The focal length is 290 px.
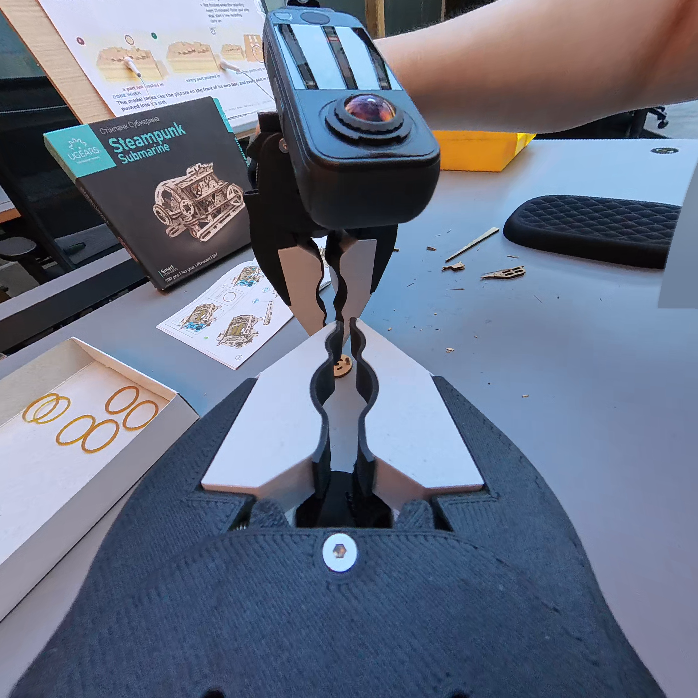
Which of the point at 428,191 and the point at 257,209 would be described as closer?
the point at 428,191

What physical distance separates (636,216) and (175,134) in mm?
541

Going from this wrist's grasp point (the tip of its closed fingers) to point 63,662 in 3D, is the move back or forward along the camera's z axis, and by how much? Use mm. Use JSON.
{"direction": "back", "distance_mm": 110}

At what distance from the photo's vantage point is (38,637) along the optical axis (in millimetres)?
150

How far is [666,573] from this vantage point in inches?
5.31

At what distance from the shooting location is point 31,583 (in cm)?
16.3

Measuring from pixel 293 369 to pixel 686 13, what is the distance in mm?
295

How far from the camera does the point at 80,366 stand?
0.968 ft

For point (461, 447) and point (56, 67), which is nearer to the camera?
point (461, 447)

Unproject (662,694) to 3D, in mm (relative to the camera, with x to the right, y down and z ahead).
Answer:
(43, 47, 40)

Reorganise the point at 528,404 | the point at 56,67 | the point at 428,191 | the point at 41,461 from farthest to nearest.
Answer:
1. the point at 56,67
2. the point at 41,461
3. the point at 528,404
4. the point at 428,191

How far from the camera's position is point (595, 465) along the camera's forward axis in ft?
0.56

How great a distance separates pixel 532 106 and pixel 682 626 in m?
0.30

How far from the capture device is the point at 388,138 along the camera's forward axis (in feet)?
0.27

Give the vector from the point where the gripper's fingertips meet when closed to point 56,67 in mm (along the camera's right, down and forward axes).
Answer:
(-322, -297, 170)

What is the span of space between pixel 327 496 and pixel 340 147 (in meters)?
0.16

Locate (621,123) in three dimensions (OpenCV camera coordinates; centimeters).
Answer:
(150.9, -124.9, 162.2)

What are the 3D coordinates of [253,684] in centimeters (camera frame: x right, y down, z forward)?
(-1.2, 4.3, 3.8)

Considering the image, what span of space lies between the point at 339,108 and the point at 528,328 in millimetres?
239

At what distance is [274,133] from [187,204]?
303mm

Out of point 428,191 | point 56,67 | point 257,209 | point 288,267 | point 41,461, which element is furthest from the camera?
point 56,67

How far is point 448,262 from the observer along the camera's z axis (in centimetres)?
34.7

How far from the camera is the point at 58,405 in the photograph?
0.869 feet

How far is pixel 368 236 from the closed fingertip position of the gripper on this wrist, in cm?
6.8

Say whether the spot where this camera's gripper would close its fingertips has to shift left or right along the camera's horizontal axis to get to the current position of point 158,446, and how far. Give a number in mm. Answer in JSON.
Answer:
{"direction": "left", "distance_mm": 136}

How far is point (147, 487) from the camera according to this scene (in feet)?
0.21
